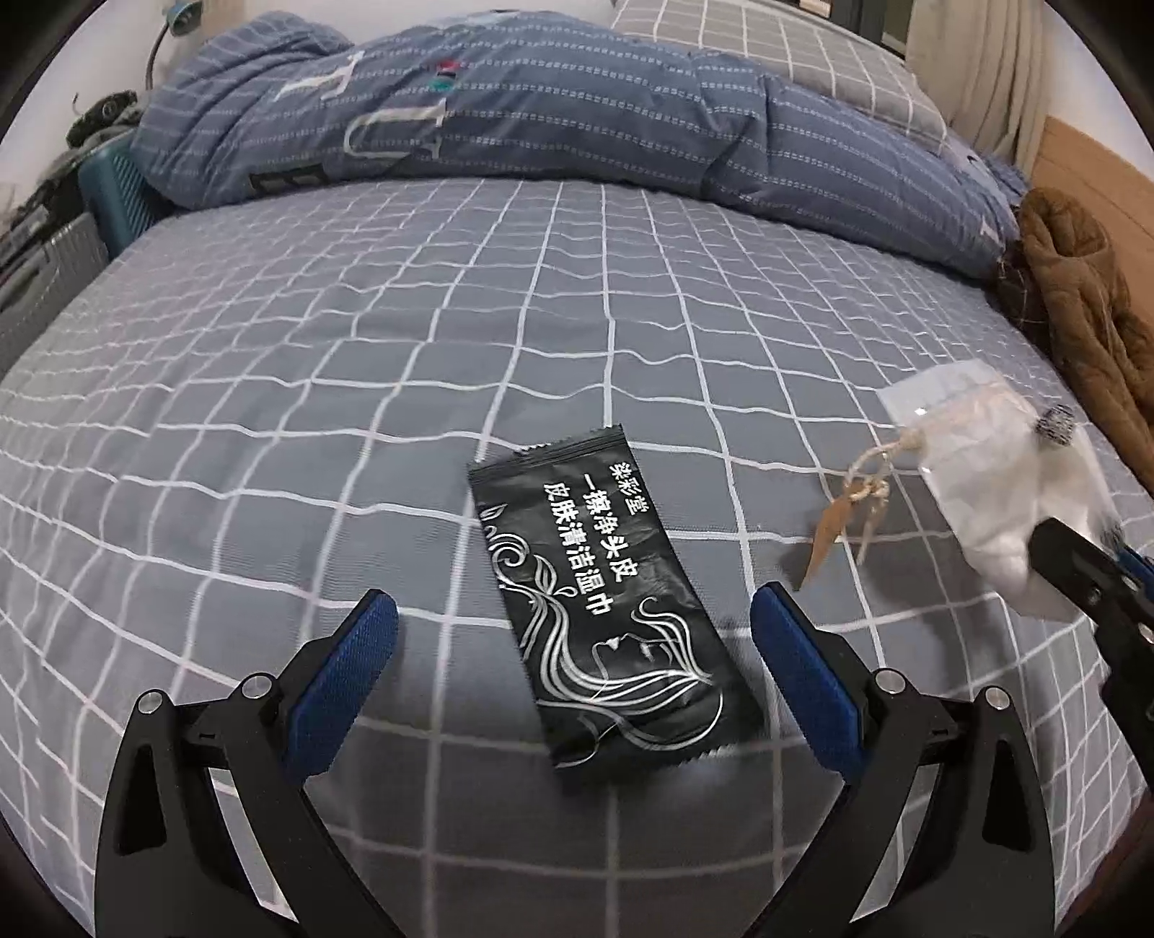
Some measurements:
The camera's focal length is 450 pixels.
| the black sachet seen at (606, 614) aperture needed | 5.6 cm. |
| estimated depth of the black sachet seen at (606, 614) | 12.8 cm. |
